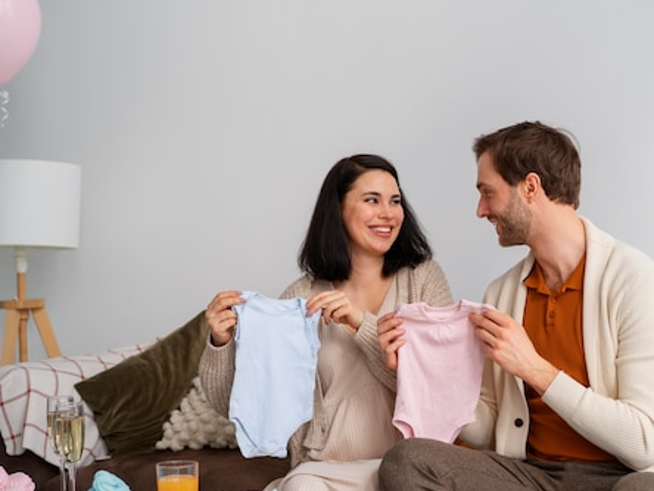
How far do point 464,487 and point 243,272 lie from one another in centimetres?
194

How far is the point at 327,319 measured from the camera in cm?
252

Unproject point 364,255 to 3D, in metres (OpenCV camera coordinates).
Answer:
(0.09, 0.03, 2.74)

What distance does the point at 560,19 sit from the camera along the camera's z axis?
3286 mm

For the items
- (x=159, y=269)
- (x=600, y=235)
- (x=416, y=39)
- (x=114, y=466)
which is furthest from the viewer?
(x=159, y=269)

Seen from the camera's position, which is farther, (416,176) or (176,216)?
(176,216)

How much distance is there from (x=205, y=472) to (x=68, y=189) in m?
1.42

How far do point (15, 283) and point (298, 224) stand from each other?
1474mm

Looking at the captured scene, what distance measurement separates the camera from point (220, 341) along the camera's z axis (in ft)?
8.29

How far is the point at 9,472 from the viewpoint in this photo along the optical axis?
3147mm

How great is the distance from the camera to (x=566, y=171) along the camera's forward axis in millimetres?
2398

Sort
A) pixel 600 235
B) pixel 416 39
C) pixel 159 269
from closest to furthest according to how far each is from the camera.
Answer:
pixel 600 235 < pixel 416 39 < pixel 159 269

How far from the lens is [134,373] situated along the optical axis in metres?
3.32

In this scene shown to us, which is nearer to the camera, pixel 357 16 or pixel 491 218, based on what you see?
pixel 491 218

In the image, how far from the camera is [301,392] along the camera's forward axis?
2.52 m

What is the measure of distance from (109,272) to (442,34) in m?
1.69

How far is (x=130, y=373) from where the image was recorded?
10.9 ft

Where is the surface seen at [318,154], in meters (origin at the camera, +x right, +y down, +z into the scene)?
(-0.03, -0.31, 3.81)

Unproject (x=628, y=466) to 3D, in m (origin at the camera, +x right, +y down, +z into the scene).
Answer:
(0.61, 0.44, 2.20)

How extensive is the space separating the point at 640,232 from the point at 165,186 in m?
1.86

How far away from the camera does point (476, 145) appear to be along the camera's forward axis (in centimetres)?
249

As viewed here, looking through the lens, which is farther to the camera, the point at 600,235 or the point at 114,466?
the point at 114,466

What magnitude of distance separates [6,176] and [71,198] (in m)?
0.25
